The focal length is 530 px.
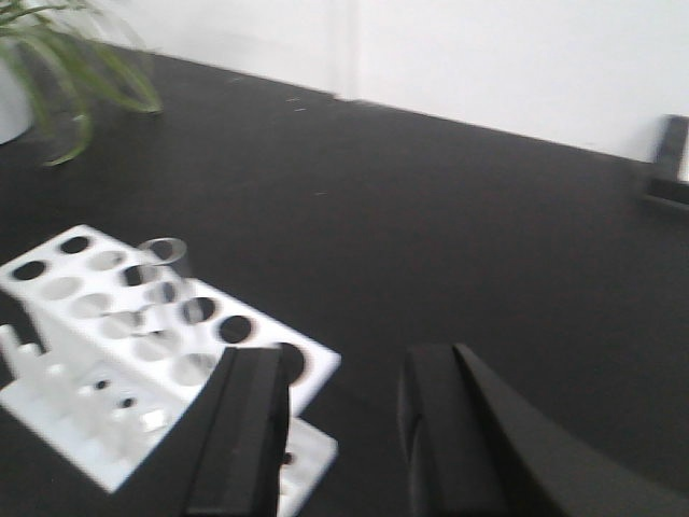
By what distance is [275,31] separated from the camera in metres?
0.85

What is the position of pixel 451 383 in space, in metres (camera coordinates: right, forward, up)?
(0.020, 0.100, -0.027)

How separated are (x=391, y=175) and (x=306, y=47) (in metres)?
0.32

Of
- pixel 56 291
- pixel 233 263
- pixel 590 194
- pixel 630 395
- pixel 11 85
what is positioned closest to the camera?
pixel 56 291

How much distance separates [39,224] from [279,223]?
0.24 metres

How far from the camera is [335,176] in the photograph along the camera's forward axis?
2.133ft

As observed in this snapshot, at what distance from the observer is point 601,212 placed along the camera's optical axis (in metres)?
0.60

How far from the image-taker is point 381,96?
2.707 feet

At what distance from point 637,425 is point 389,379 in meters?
0.17

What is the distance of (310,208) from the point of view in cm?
59.0

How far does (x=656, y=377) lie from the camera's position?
413 millimetres

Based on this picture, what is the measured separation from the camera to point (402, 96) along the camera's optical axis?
2.653 feet

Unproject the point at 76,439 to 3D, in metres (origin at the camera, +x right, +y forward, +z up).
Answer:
(-0.174, 0.350, -0.130)

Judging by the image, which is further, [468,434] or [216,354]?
[216,354]

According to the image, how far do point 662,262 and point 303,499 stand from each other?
16.39 inches

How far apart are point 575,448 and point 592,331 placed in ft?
1.36

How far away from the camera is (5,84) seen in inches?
26.16

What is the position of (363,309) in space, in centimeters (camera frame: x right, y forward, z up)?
(1.6, 46.4, -6.0)

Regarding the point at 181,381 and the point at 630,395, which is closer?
the point at 181,381

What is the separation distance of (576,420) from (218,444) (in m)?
0.36

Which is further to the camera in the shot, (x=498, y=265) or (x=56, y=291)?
(x=498, y=265)

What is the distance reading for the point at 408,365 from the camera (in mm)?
108

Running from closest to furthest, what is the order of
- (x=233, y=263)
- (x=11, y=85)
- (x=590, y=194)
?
1. (x=233, y=263)
2. (x=590, y=194)
3. (x=11, y=85)
